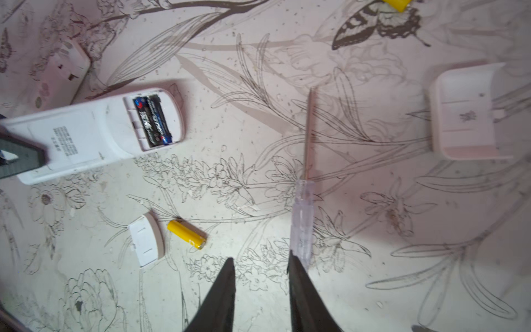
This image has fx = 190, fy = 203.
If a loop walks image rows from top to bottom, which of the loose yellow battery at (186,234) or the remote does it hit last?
the loose yellow battery
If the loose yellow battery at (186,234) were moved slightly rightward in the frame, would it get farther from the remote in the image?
yes
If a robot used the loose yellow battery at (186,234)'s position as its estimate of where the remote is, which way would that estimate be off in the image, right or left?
right
